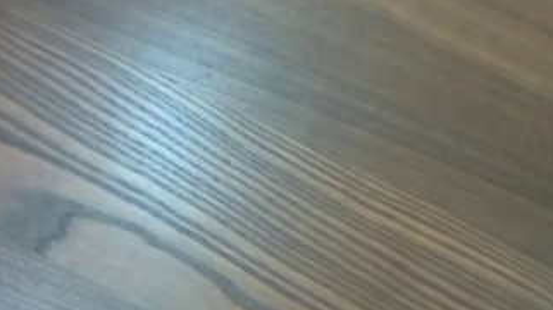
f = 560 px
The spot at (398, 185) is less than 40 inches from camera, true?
yes
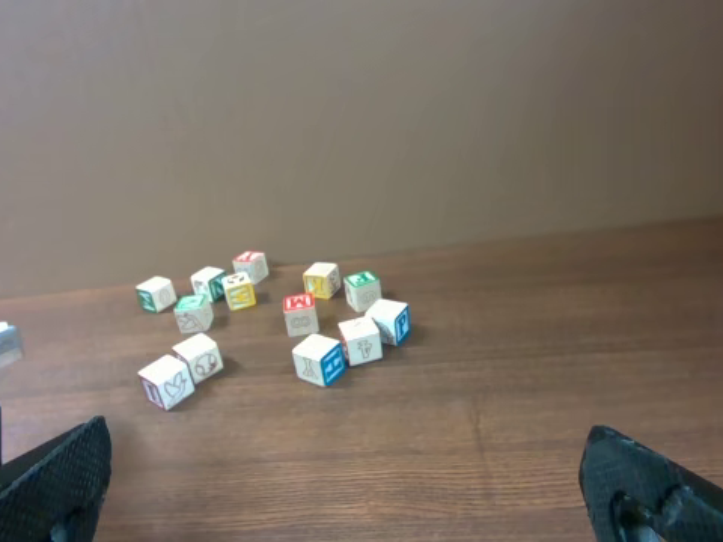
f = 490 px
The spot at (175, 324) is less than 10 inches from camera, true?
no
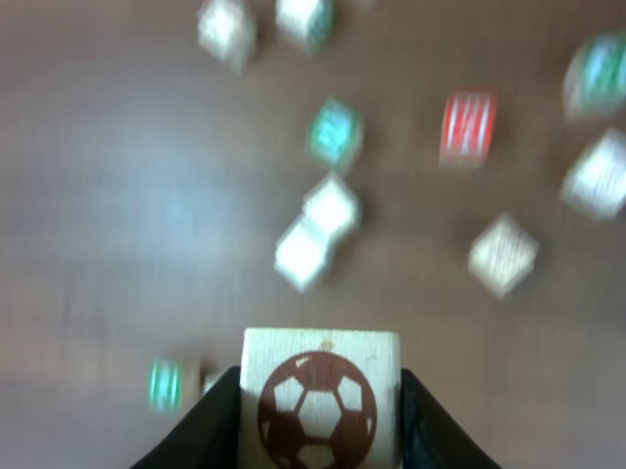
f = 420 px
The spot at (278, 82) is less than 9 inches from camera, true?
no
